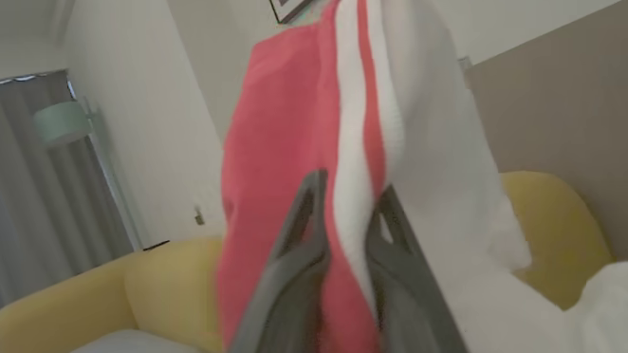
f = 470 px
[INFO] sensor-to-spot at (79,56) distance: 3.17m
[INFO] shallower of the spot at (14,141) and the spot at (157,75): the spot at (157,75)
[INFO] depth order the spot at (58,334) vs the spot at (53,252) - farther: the spot at (53,252)
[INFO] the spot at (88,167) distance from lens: 3.49m
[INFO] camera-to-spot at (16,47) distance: 3.27m
